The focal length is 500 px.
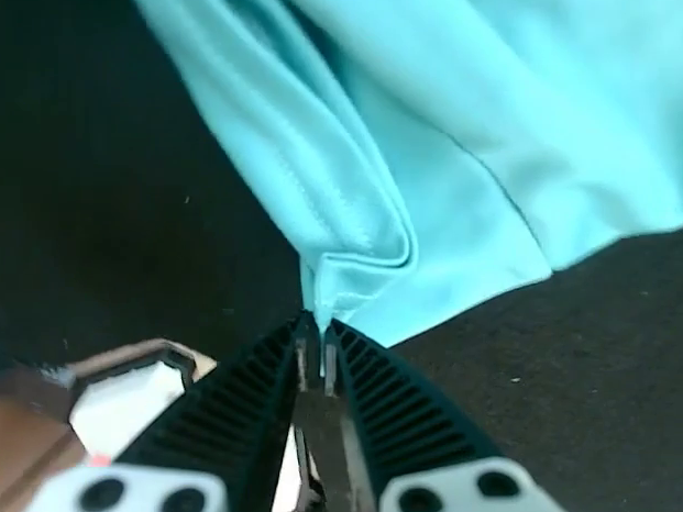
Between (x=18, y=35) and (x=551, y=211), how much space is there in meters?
0.166

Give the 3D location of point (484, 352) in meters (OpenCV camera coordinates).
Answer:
(0.054, 0.036, 0.191)

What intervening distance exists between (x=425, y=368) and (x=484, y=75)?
0.117 metres

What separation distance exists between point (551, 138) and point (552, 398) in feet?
0.373

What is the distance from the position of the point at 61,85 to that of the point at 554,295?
0.569 ft

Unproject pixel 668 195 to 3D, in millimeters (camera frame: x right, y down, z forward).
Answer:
(90, -17, 139)

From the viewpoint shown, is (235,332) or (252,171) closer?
(252,171)

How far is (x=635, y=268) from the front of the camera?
16.0 cm

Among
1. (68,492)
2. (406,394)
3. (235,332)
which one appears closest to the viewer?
(68,492)

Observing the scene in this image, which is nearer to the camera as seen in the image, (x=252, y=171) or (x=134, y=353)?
(x=252, y=171)

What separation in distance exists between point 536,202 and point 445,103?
0.040 meters

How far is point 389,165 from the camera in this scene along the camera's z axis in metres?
0.147

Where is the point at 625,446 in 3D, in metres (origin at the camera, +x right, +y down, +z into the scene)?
(0.117, 0.079, 0.210)

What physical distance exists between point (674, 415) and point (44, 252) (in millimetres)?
253

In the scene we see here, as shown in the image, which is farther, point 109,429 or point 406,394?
point 109,429

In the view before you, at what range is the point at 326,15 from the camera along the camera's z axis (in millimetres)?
122

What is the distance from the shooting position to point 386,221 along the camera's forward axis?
0.489 feet

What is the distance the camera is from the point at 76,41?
145 millimetres

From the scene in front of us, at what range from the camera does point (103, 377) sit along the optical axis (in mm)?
235

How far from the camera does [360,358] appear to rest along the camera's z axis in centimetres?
11.2

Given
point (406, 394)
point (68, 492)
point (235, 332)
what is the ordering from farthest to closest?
point (235, 332)
point (406, 394)
point (68, 492)

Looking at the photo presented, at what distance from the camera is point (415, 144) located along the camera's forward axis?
14.4 cm

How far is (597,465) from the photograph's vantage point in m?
0.219
